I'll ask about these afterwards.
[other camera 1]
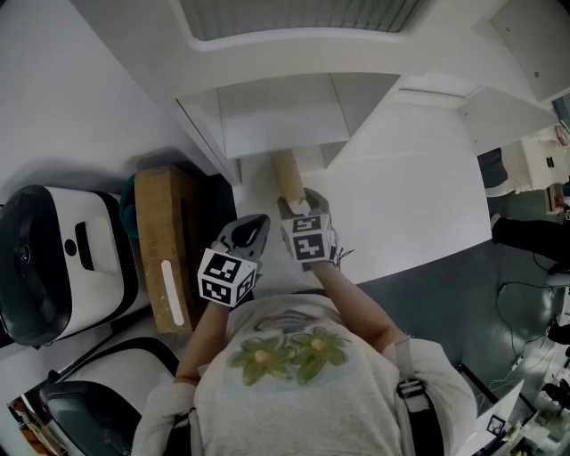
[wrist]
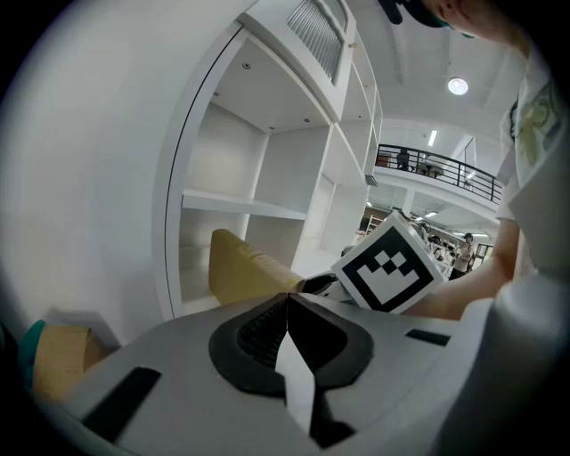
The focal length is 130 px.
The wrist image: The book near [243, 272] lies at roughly 0.22 m from the camera.
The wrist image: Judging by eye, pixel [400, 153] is 3.38 m from the camera.
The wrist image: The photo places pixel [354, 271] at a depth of 0.09 m.
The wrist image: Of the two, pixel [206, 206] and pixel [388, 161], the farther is pixel [388, 161].
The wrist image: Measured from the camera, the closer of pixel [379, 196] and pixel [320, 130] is pixel [320, 130].
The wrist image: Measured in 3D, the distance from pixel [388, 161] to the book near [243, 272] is 5.41 m.
